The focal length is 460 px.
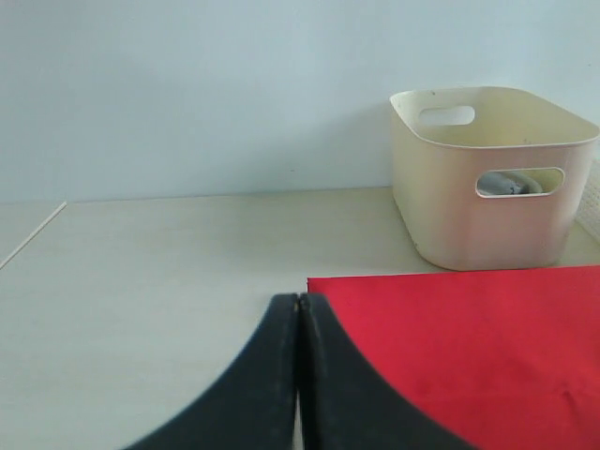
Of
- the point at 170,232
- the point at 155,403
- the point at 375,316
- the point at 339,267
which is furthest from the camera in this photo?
the point at 170,232

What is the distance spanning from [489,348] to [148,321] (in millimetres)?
301

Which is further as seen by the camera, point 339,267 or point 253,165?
point 253,165

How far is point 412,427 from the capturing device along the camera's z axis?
0.064 m

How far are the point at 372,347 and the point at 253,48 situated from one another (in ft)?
1.296

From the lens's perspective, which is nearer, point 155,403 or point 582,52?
point 155,403

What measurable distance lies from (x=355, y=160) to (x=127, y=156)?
0.323m

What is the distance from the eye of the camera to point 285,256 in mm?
524

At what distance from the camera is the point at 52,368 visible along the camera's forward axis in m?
0.389

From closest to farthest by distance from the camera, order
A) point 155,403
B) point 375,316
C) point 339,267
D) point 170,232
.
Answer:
1. point 155,403
2. point 375,316
3. point 339,267
4. point 170,232

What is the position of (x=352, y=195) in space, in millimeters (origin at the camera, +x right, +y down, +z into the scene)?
(77, -13, 663)

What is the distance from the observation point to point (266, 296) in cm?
46.0

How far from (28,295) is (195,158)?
0.269 meters

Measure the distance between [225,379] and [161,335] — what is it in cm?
37.0

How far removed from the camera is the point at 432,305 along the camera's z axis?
42.4 cm

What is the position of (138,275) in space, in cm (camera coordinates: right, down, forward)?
(-17.5, 7.8, 50.7)

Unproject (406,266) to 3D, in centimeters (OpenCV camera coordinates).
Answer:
(11.6, 6.7, 49.5)

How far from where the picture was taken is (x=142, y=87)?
60.6 cm

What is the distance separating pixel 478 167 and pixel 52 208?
573mm

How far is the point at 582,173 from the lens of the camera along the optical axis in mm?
441

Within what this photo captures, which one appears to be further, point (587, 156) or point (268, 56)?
point (268, 56)

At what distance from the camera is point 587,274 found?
1.494 feet

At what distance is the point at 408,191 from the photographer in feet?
1.726
